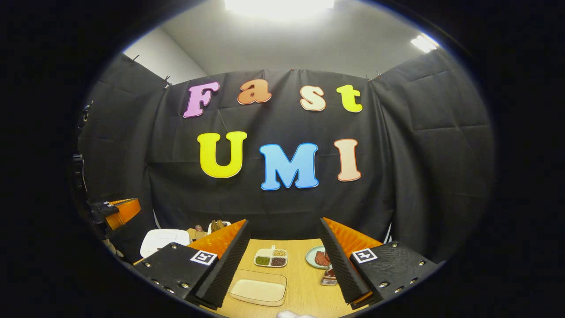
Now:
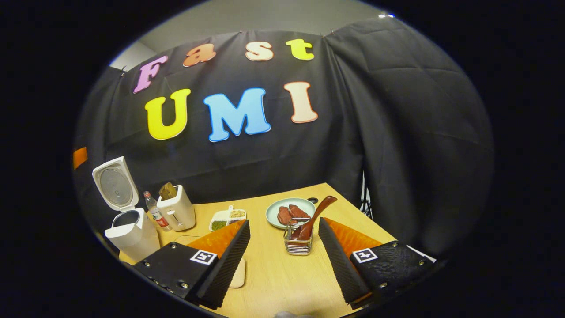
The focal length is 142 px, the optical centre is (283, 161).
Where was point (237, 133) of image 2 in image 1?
[288, 185]
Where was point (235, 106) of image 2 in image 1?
[289, 159]
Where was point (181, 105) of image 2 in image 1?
[237, 149]
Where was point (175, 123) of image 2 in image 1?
[229, 165]
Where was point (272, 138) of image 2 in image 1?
[317, 192]
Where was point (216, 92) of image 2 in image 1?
[272, 142]
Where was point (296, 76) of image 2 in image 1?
[345, 131]
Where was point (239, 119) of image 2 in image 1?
[291, 173]
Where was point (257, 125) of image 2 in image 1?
[307, 181]
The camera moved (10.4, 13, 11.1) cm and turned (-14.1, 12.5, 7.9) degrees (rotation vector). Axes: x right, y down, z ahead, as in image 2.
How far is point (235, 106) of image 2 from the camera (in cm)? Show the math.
Match in image 1: (289, 159)
Lens distortion: too large to triangulate
Estimated depth ≈ 69.1 cm
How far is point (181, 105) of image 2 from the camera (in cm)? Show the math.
Match in image 1: (237, 149)
Lens distortion: too large to triangulate
Estimated depth ≈ 58.2 cm
